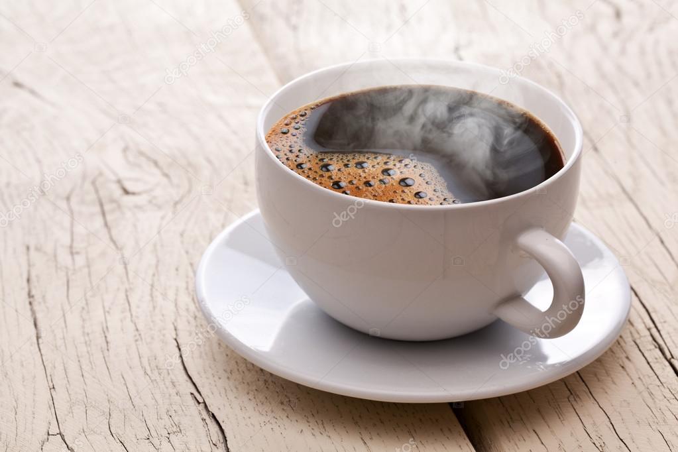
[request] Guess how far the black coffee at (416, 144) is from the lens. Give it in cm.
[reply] Close to 43.9 centimeters.
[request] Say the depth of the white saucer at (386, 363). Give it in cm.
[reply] Roughly 41.3 centimeters.
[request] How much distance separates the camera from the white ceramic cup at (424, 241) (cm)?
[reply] About 38.9 centimeters.
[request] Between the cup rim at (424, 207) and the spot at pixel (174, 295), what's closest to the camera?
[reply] It's the cup rim at (424, 207).
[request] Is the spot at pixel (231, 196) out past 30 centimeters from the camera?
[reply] yep
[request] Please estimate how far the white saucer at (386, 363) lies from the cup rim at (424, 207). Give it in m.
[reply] About 0.059 meters.
